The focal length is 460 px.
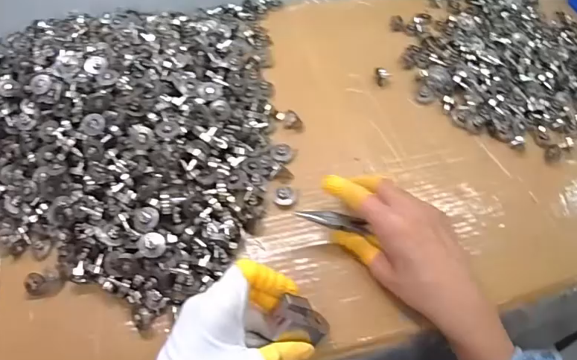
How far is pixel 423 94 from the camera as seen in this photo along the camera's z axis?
1.671 feet

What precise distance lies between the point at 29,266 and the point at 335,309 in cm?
28.8

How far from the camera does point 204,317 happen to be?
11.85 inches

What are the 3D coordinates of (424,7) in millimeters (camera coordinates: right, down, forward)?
(207, -264, 641)

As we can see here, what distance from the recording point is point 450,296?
0.34m

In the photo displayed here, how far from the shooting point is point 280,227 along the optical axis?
41.8cm

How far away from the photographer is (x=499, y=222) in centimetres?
41.4

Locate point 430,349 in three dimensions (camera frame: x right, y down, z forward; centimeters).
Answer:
(13.2, 15.2, 38.6)

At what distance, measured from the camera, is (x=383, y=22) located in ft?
2.04

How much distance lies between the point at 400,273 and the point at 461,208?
0.12m

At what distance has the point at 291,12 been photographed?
0.64 meters

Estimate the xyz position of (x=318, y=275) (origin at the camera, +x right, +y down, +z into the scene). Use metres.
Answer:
(0.026, 0.081, 0.387)

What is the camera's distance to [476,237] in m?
0.40

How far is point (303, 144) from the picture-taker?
1.570 ft
